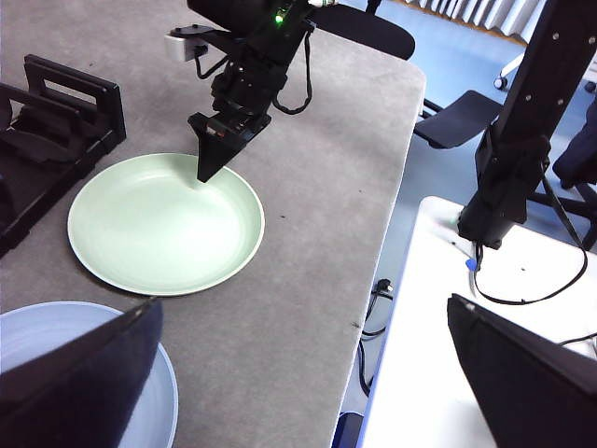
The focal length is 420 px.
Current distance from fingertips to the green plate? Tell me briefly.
Something like 37.8 cm.
